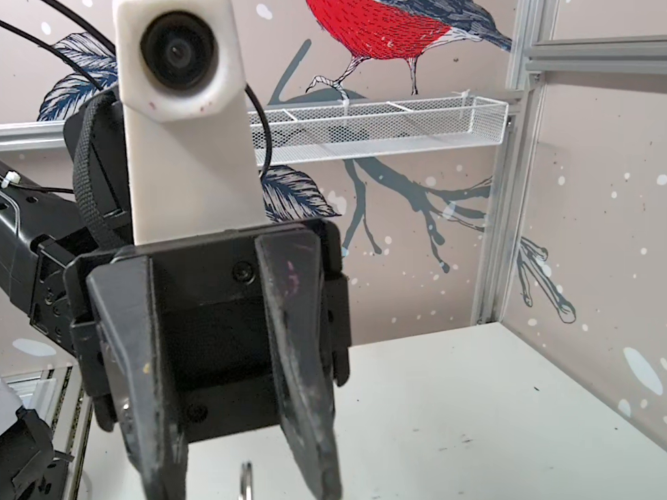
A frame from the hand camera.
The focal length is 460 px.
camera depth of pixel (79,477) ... 510 mm
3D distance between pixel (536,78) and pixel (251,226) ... 739 mm
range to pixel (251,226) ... 175 mm
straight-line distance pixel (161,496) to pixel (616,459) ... 665 mm
